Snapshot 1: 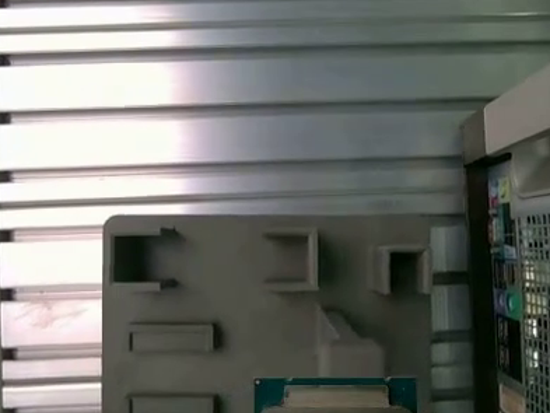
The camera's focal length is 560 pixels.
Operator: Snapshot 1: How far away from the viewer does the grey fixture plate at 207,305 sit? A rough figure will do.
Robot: 0.37 m
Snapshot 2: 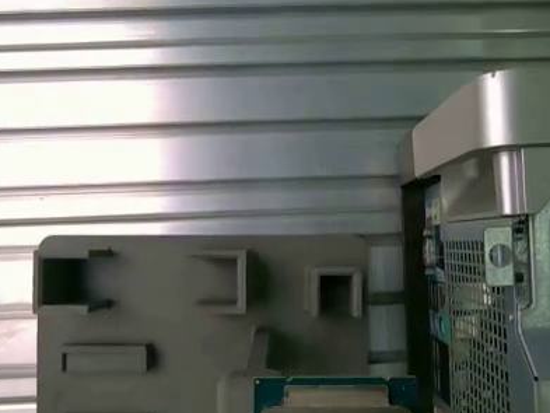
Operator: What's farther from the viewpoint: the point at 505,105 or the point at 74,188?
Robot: the point at 74,188
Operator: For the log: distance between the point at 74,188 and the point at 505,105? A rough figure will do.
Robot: 0.28 m
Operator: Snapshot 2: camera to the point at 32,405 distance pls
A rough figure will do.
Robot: 0.37 m
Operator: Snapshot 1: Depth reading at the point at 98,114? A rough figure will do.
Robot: 0.38 m
